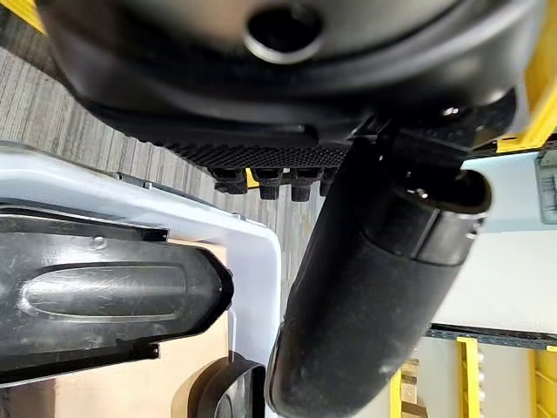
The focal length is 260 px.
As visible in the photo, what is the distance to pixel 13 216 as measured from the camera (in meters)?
0.211

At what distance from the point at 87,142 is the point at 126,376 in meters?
0.536

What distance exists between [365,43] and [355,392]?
0.082 metres

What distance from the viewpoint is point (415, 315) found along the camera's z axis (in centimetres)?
6.2

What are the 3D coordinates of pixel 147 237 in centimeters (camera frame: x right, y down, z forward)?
(-16.8, 2.0, 30.3)

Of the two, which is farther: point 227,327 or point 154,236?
point 227,327

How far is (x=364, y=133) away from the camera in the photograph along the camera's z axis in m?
0.059

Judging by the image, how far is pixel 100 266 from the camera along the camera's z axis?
10.77 inches

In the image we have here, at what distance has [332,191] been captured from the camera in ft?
0.215

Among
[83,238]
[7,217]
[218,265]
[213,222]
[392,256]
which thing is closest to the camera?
[392,256]

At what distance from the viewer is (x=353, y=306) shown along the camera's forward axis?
63 mm

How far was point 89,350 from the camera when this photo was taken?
0.828 ft

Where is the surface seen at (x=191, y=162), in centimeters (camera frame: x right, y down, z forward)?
(-3.3, -1.9, 8.7)

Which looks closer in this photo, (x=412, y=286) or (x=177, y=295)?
(x=412, y=286)

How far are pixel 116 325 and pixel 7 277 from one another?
0.106 meters

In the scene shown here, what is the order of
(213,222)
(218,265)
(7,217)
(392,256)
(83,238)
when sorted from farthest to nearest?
1. (218,265)
2. (213,222)
3. (83,238)
4. (7,217)
5. (392,256)

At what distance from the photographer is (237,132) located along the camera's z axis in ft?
0.199

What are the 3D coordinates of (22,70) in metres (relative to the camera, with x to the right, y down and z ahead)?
(-0.512, -0.283, 0.480)

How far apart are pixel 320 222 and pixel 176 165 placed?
840mm

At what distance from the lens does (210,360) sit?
0.385 m

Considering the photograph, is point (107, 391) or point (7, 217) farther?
point (107, 391)

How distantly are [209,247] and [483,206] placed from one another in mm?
384

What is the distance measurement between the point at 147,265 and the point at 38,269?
100 mm
